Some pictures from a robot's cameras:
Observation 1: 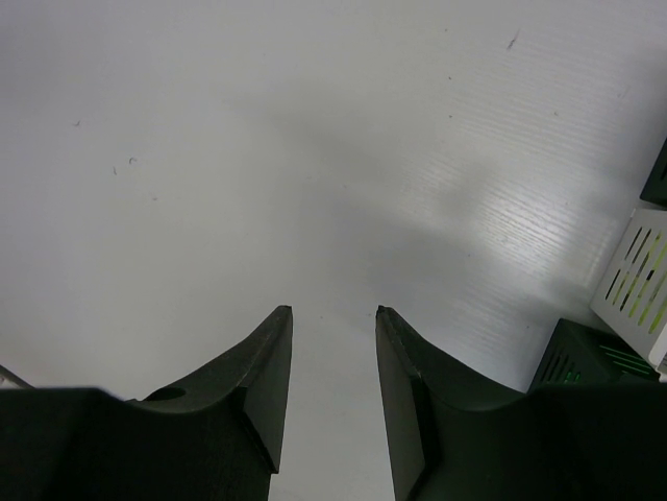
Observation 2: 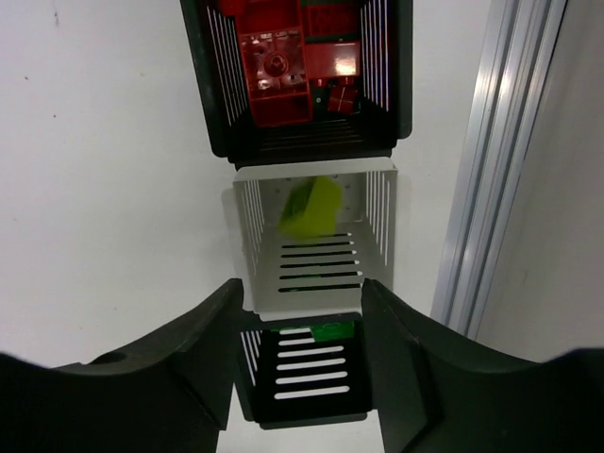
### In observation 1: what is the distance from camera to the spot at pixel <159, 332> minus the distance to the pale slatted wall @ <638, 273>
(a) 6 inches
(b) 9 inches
(a) 6 inches

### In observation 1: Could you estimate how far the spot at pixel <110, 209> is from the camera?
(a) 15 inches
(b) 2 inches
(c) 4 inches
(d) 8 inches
(a) 15 inches

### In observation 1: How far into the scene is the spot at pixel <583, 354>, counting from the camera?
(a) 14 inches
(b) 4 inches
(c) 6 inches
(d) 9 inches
(d) 9 inches

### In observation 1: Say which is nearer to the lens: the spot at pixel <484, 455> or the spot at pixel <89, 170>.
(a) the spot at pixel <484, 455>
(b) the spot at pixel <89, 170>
(a) the spot at pixel <484, 455>

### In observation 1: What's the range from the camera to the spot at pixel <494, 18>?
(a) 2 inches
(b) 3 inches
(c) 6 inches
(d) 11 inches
(d) 11 inches

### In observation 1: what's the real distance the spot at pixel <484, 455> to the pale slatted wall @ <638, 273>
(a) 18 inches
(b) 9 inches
(b) 9 inches

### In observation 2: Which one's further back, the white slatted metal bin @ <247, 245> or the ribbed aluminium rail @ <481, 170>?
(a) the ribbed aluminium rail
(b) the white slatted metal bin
(a) the ribbed aluminium rail

